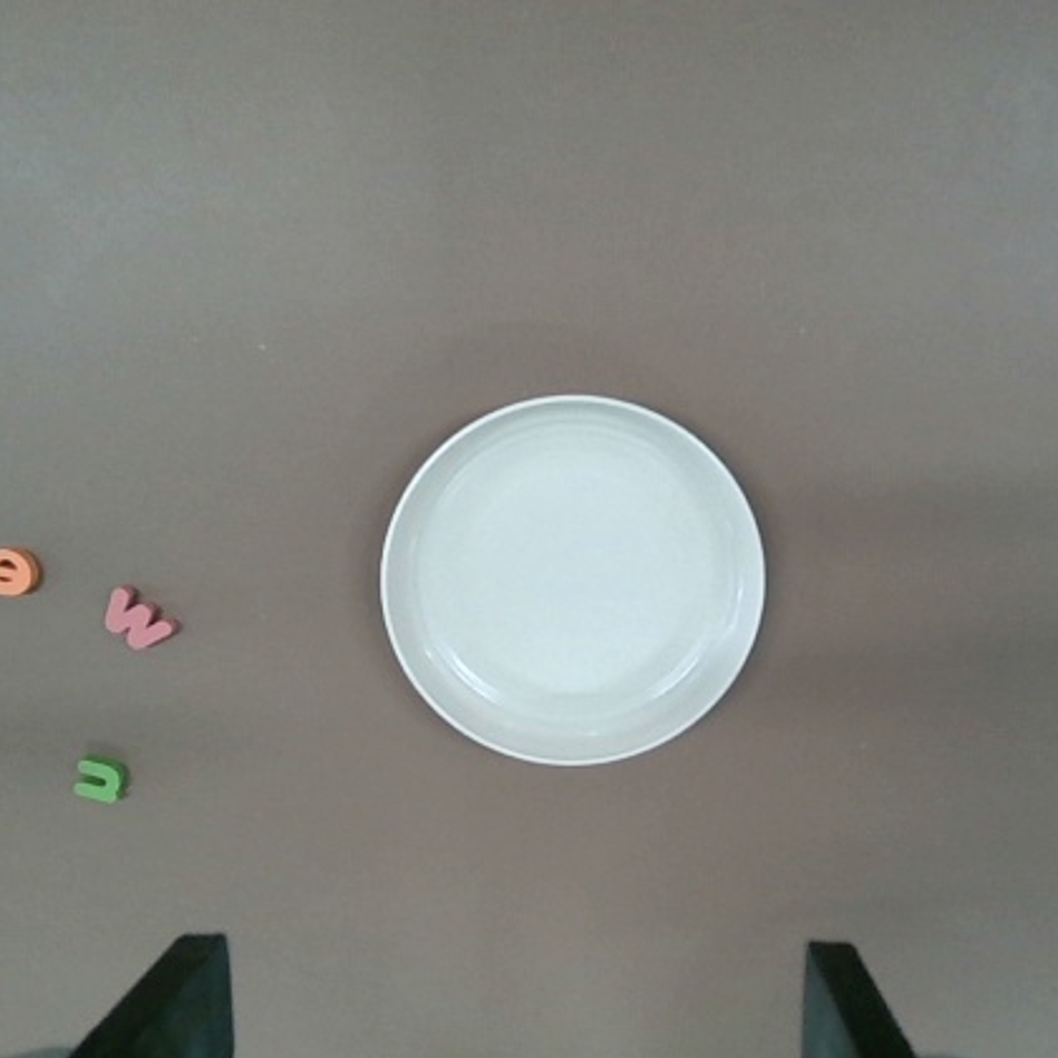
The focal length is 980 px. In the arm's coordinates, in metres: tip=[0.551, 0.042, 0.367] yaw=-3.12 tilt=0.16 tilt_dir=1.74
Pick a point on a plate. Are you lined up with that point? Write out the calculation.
Plate: pixel (570, 552)
Where the gripper would land: (547, 537)
Gap right in the picture ≈ 0.013 m
Gap up in the picture ≈ -0.009 m
Picture right, in the arm's axes = (cos(yaw), sin(yaw)) = (cos(-3.12), sin(-3.12)) = (-1.000, -0.022)
Picture up, in the arm's axes = (-sin(yaw), cos(yaw)) = (0.022, -1.000)
Move = gap right × picture right + gap up × picture up = 0.013 × (-1.000, -0.022) + (-0.009) × (0.022, -1.000) = (-0.013, 0.009) m
New position = tip + move = (0.551, 0.042) + (-0.013, 0.009) = (0.538, 0.051) m
Distance to move = √((-0.013)² + 0.009²) = 0.016 m
Lined up (within 0.02 m)? 0.016 < 0.02, so yes
